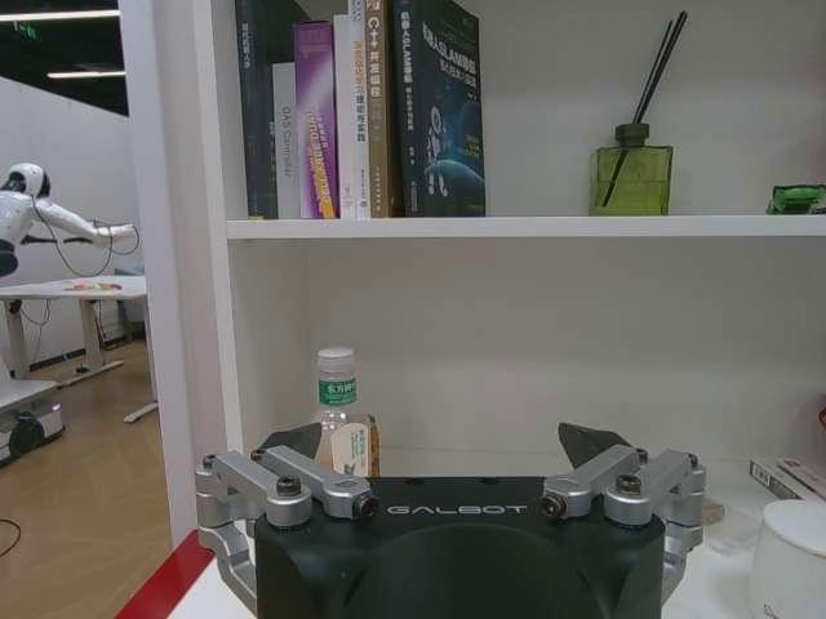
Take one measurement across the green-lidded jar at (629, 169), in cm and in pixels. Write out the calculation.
Actual span ≈ 9.1 cm
Edges: (595, 168), (670, 172)
Apparent span = √((670 - 595)² + (172 - 168)²) = 75 px
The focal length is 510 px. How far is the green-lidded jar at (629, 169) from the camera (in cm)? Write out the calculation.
Distance = focal length × actual span / apparent span = 510 × 9.1 / 75 = 61.9 cm
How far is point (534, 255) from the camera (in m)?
0.710
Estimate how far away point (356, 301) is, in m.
0.752
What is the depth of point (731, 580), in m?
0.482
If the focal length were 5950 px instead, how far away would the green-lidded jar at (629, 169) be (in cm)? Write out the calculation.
Distance = focal length × actual span / apparent span = 5950 × 9.1 / 75 = 721.9 cm
